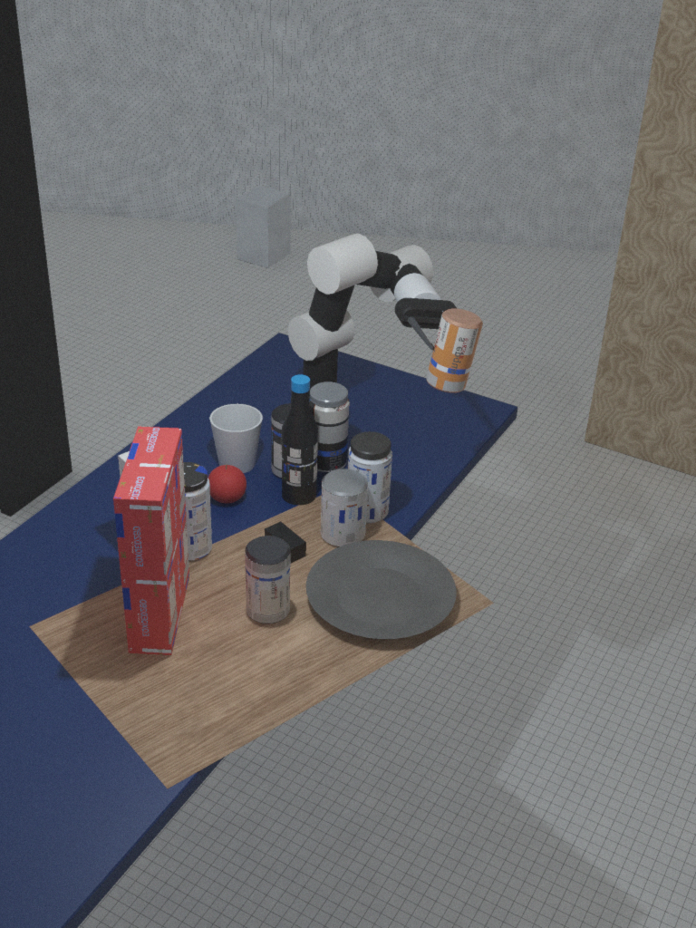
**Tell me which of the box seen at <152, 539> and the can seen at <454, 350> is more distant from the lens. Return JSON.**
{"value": "can"}

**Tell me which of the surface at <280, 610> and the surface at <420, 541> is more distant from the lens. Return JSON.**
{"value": "surface at <420, 541>"}

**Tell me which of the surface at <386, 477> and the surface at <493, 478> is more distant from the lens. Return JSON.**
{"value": "surface at <493, 478>"}

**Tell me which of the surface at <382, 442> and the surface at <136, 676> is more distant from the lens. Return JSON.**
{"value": "surface at <382, 442>"}

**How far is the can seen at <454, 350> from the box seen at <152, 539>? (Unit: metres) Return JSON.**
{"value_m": 0.58}

